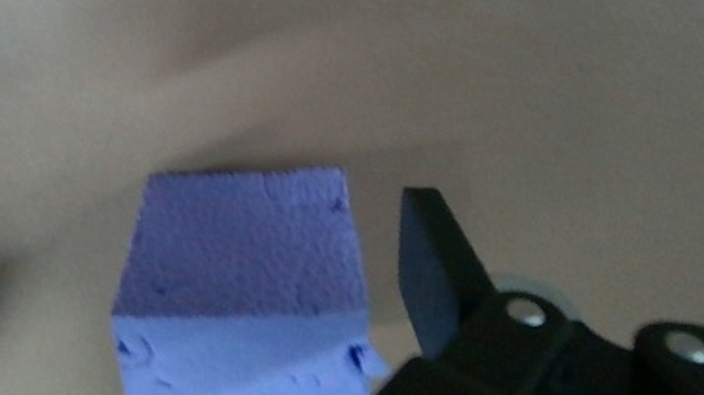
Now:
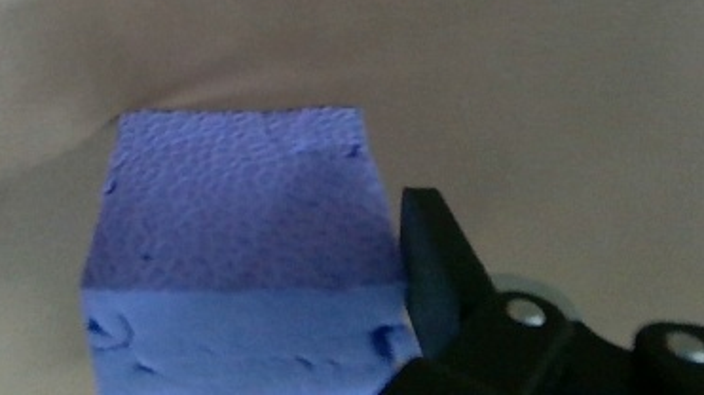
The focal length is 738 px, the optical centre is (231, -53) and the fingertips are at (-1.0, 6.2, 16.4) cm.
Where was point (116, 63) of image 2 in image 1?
[144, 131]
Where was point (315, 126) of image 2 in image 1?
[306, 184]
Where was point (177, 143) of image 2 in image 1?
[191, 199]
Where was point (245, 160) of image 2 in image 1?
[246, 212]
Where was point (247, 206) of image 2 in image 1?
[244, 249]
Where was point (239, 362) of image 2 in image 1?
[239, 378]
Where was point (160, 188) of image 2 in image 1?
[175, 236]
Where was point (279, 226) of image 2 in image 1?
[270, 266]
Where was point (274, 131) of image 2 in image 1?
[271, 189]
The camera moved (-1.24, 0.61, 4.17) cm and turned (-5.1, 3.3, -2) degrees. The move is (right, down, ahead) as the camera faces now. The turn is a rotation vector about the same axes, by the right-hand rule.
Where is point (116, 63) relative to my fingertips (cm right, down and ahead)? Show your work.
Match in image 1: (144, 131)
Lens distortion: small
With the camera's turn undone = (144, 131) rotated by (5.1, -3.3, 2) degrees = (97, 60)
Disparity in x = 97 - 116 = -19 px
Pixels from centre = 97 - 231 = -134 px
Depth = (focal length * move right - pixels from centre * move ahead) / disparity = (738 * (-1.24) - (-134) * 4.17) / (-19) = (-915.12 - (-558.78)) / (-19) = -356.34 / (-19) = 18.8 cm
Right of the camera = (x - centre x) * depth / focal length = (116 - 231) * 18.8 / 738 = -2.9 cm
Down from the camera = (y - centre y) * depth / focal length = (63 - (-53)) * 18.8 / 738 = 3.0 cm
From the fingertips = (right, down, depth) - fingertips = (-2.9, 3.0, 18.8) - (-1.0, 6.2, 16.4) = (-1.9, -3.2, 2.4) cm
Between the fingers? no
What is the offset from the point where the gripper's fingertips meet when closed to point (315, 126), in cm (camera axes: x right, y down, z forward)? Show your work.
Match in image 1: (306, 184)
Lens distortion: small
With the camera's turn undone = (306, 184) rotated by (5.1, -3.3, 2) degrees = (255, 114)
Disparity in x = 255 - 315 = -60 px
Pixels from centre = 255 - 231 = 24 px
Depth = (focal length * move right - pixels from centre * move ahead) / disparity = (738 * (-1.24) - 24 * 4.17) / (-60) = (-915.12 - 100.08) / (-60) = -1015.2 / (-60) = 16.9 cm
Right of the camera = (x - centre x) * depth / focal length = (315 - 231) * 16.9 / 738 = 1.9 cm
Down from the camera = (y - centre y) * depth / focal length = (126 - (-53)) * 16.9 / 738 = 4.1 cm
From the fingertips = (right, down, depth) - fingertips = (1.9, 4.1, 16.9) - (-1.0, 6.2, 16.4) = (2.9, -2.1, 0.5) cm
Between the fingers? no
